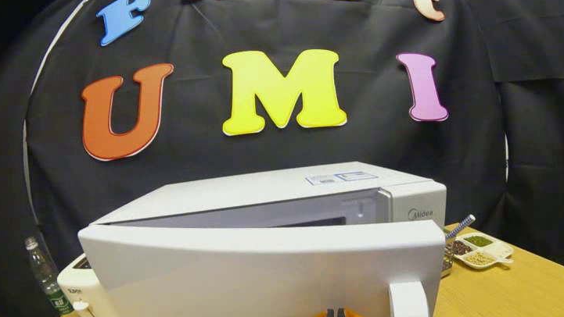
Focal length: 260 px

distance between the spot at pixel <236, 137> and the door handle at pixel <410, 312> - 63 cm
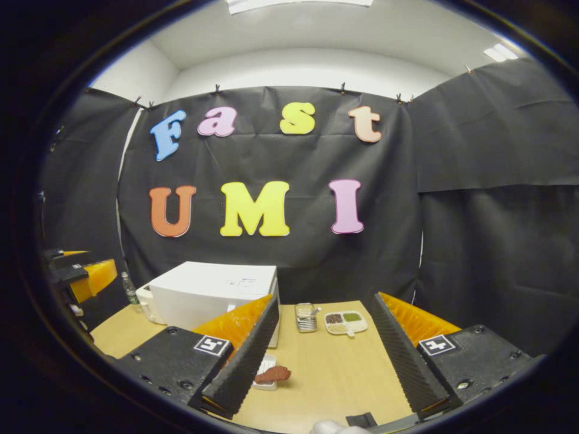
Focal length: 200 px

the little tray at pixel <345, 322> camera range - 62 cm
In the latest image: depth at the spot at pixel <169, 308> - 47 cm
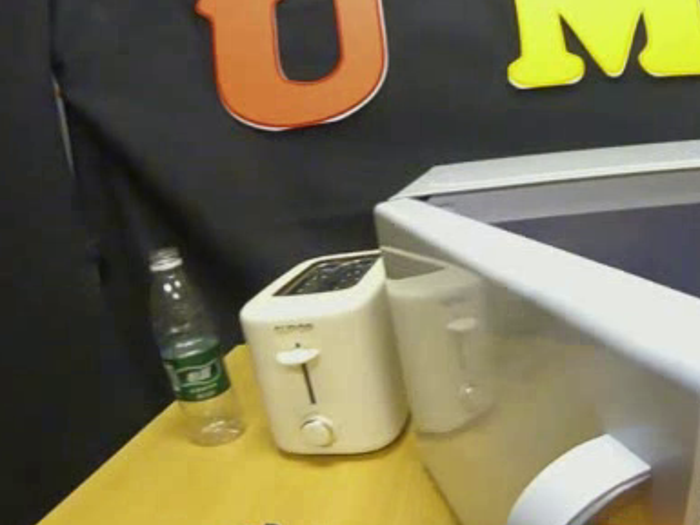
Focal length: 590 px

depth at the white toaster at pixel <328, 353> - 47 cm
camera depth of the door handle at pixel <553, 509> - 12 cm
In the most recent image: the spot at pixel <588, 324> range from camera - 14 cm
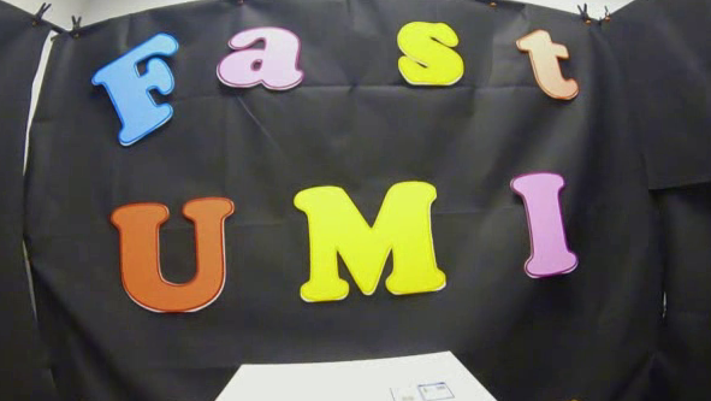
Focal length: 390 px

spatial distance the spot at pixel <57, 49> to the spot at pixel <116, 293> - 86 cm
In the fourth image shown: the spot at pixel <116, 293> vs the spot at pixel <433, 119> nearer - the spot at pixel <116, 293>
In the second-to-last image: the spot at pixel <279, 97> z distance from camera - 83 cm
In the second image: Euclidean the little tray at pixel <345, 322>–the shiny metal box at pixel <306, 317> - 16 cm
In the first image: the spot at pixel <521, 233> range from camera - 56 cm
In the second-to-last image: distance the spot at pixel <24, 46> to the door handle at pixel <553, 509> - 98 cm
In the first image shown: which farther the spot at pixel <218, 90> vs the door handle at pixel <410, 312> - the spot at pixel <218, 90>
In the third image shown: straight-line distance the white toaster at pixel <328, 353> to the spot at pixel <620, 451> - 35 cm
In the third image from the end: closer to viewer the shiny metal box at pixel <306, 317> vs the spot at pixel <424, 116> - the shiny metal box at pixel <306, 317>
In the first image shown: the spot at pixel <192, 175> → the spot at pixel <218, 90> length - 27 cm
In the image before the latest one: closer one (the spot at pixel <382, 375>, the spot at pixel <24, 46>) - the spot at pixel <382, 375>
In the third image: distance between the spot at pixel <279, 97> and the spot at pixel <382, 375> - 54 cm
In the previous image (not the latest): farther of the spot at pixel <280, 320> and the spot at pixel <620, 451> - the spot at pixel <280, 320>
